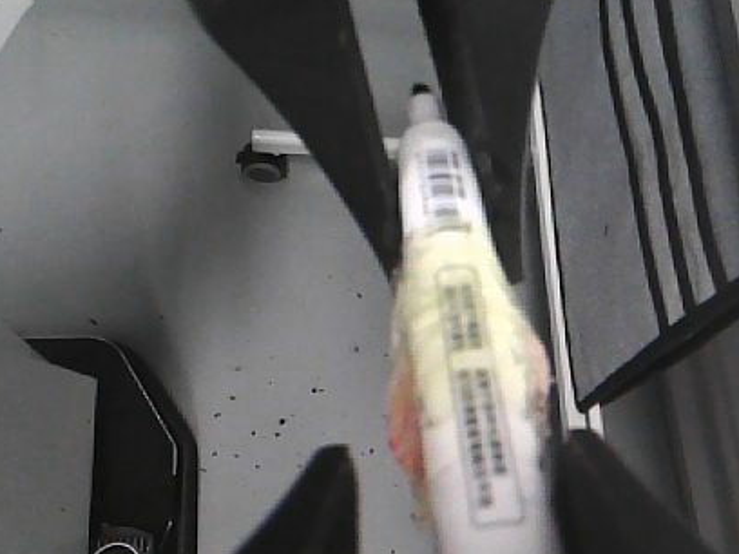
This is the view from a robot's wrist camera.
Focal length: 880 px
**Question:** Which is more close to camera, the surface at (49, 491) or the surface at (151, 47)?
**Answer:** the surface at (49, 491)

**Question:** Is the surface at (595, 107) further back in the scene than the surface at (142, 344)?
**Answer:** no

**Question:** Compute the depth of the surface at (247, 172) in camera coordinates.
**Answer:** 1249 mm

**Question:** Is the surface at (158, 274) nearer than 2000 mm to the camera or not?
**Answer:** yes

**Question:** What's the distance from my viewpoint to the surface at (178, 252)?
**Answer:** 1202 mm

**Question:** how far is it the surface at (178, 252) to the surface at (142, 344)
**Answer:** 133 mm

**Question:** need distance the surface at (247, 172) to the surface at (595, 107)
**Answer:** 663 mm

